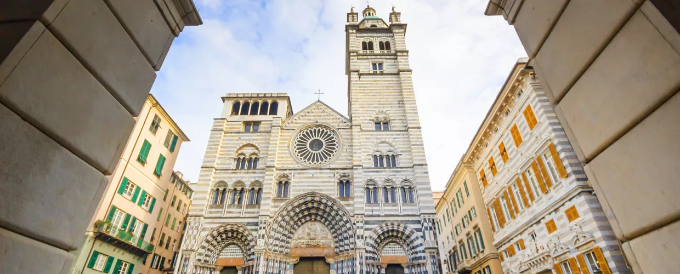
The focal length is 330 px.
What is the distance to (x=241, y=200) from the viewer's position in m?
24.4

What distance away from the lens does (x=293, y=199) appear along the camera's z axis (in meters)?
23.8

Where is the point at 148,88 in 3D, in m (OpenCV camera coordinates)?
(-2.20, -0.56, 3.83)

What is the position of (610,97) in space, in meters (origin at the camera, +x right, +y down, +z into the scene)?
(2.11, -0.31, 2.60)

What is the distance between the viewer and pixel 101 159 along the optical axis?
3070mm

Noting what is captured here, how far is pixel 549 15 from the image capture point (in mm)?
3207

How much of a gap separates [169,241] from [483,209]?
2479 cm

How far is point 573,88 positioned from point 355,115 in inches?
977

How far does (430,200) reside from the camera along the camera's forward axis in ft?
75.8

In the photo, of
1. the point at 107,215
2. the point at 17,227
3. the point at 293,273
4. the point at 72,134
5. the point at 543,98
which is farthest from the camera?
the point at 293,273

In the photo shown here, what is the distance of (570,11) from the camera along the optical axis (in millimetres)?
2920

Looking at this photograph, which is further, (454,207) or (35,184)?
(454,207)

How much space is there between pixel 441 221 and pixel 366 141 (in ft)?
47.7

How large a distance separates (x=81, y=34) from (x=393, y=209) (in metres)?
22.2

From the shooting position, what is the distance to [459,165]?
1008 inches

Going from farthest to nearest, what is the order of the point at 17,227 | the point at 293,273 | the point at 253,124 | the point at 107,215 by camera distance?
1. the point at 253,124
2. the point at 293,273
3. the point at 107,215
4. the point at 17,227

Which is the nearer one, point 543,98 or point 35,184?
point 35,184

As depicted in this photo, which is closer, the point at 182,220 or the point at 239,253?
the point at 239,253

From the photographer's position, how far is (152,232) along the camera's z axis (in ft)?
78.4

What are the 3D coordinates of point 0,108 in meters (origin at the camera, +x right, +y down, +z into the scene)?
(-2.18, -0.18, 2.14)

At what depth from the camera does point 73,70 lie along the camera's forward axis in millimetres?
2730

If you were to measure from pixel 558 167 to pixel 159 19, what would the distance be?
50.0 ft

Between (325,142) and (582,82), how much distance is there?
24.6 meters
